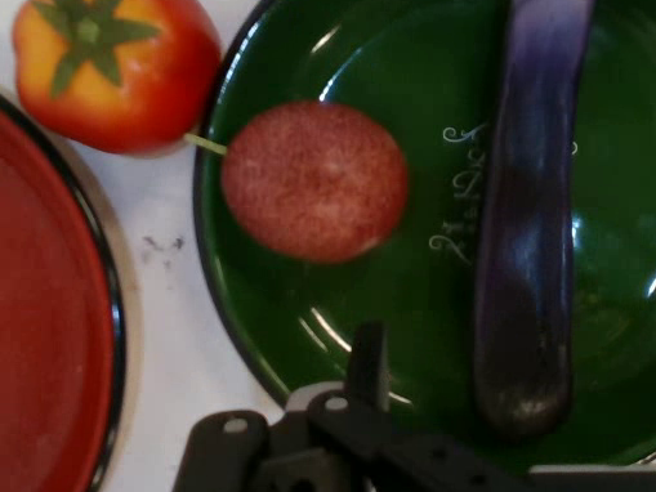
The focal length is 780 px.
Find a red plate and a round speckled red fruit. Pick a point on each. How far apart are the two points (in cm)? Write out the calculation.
Red plate: pixel (53, 350), depth ≈ 32.5 cm
Round speckled red fruit: pixel (313, 180), depth ≈ 26.4 cm
Offset in the image plane ≈ 13.4 cm
Depth offset = 32.5 − 26.4 = 6.1 cm
Total distance = √(offset in the image plane² + depth offset²) = √(13.4² + 6.1²) = 14.7 cm
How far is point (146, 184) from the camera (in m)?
0.33
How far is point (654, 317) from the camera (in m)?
0.31
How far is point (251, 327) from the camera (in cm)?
29.6
